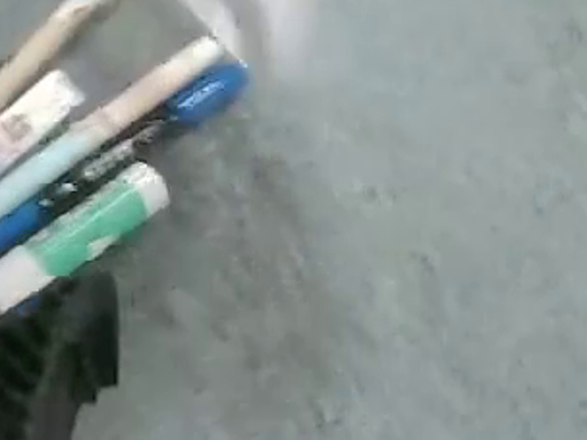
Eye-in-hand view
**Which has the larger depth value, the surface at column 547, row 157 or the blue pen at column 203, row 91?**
the surface at column 547, row 157

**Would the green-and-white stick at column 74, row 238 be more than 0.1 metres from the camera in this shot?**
yes

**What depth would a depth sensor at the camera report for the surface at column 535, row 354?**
approx. 0.395 metres

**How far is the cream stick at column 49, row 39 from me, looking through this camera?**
approx. 0.323 metres

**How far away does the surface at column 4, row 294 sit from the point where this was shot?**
approx. 0.286 metres

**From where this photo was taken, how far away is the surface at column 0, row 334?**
approx. 0.111 metres

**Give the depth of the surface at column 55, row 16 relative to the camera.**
approx. 0.328 metres

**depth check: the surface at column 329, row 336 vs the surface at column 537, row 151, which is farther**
the surface at column 537, row 151

